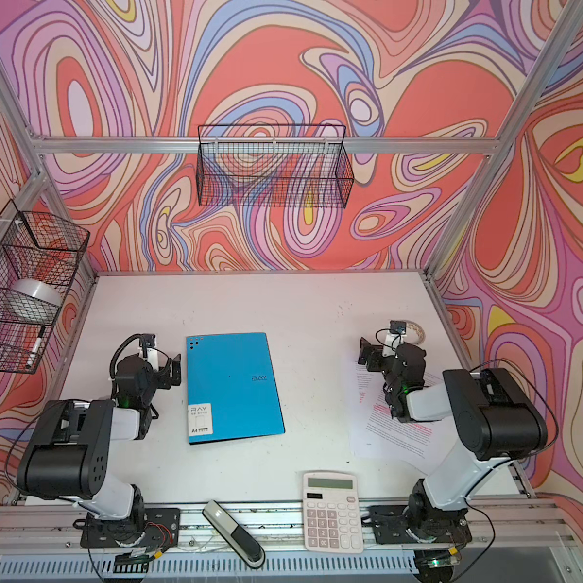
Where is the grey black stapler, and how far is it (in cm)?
(212, 510), 75.3 cm
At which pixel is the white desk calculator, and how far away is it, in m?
(331, 506), 0.754 m
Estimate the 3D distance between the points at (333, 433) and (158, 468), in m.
0.43
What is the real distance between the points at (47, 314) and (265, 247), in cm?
70.4
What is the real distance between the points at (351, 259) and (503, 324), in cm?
49.2
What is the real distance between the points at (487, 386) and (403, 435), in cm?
35.8
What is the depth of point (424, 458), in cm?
83.6
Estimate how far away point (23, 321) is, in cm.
76.2
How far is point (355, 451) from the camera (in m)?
0.85
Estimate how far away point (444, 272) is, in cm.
122.4
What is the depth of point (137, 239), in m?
1.18
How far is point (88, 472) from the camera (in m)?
0.44
